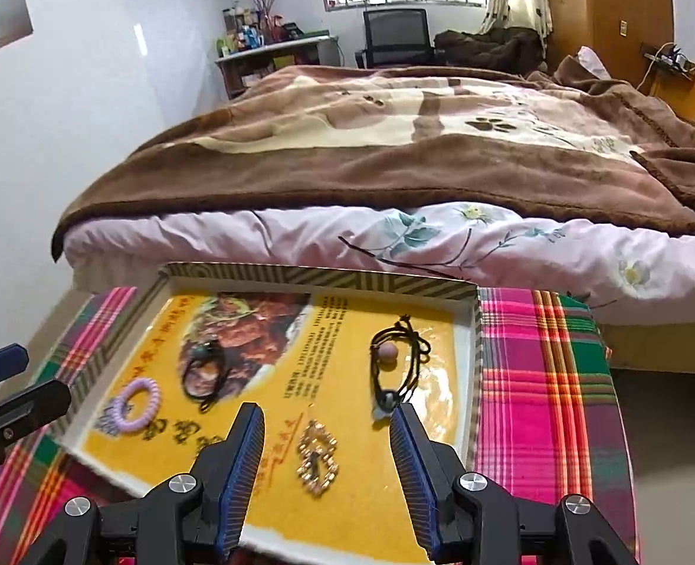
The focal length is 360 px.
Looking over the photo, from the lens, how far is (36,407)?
0.11m

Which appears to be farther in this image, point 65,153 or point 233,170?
point 65,153

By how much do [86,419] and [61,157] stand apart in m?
1.42

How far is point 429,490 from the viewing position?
0.07m

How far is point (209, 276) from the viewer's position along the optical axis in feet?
1.21

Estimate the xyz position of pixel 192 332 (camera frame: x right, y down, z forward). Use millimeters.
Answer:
(-150, 47, 327)

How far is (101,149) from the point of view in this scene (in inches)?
51.38

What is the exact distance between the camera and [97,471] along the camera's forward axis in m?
0.19

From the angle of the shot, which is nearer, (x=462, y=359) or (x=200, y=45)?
(x=462, y=359)

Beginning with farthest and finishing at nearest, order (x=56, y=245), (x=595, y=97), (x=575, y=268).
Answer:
(x=595, y=97), (x=56, y=245), (x=575, y=268)

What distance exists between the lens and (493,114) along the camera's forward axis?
0.94 m

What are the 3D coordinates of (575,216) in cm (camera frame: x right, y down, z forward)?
(38.2, -11.9, 51.7)

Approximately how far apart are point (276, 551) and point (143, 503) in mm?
131

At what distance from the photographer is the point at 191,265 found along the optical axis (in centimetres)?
36.4

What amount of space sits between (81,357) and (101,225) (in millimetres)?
407

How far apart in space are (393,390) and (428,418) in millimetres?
33

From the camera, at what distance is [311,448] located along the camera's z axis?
227 mm

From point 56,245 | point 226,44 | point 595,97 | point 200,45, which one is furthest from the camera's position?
point 226,44

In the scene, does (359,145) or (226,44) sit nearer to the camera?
(359,145)

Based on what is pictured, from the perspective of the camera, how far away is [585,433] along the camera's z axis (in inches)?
8.22

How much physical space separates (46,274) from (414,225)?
1.41 meters

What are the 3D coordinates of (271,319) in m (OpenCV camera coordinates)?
(-0.069, 0.034, 0.327)

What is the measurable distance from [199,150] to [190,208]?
0.23 m
